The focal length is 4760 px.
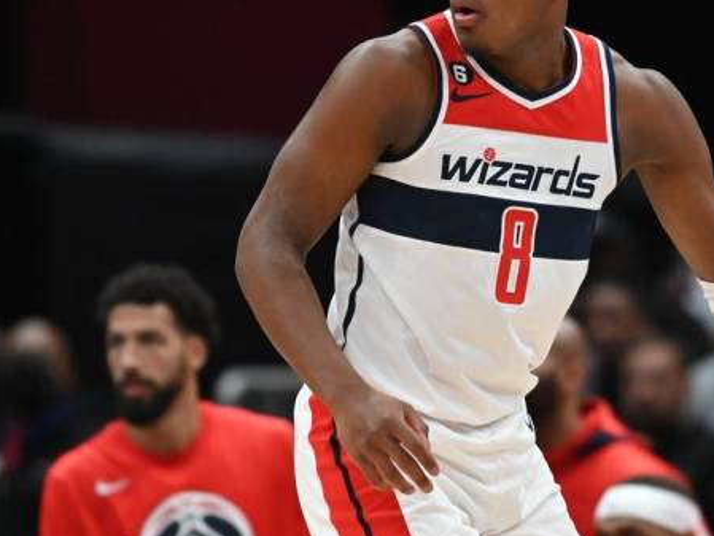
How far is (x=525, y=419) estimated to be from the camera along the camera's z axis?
10.0 metres

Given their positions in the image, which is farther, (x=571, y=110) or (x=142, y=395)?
(x=142, y=395)

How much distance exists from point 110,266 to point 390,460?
54.0 feet

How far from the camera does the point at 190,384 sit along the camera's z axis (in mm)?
14745

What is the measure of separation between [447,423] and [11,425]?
1165 cm

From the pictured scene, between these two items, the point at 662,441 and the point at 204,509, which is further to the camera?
the point at 662,441

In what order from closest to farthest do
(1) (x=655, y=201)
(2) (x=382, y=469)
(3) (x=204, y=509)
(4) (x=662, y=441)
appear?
(2) (x=382, y=469) < (1) (x=655, y=201) < (3) (x=204, y=509) < (4) (x=662, y=441)

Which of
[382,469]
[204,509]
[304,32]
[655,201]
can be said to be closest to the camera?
[382,469]

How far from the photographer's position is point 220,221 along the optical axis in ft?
82.9

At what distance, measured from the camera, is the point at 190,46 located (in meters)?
28.5

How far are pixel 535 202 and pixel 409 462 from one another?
1.07 m

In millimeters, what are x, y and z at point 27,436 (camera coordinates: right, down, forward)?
(-1441, 738, 20849)

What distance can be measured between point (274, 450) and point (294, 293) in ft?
18.3

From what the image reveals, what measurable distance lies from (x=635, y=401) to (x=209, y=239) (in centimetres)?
470

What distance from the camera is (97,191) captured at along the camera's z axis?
989 inches

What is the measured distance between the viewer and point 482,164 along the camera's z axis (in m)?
9.58

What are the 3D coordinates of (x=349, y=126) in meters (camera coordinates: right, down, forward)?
(-0.02, -0.28, 9.33)

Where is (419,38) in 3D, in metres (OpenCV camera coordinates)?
(0.13, -0.47, 9.67)

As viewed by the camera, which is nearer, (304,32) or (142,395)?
(142,395)

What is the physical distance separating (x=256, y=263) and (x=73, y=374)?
16.0m

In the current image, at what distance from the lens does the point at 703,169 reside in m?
10.5

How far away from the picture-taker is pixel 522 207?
31.8 feet

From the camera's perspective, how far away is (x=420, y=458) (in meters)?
8.81
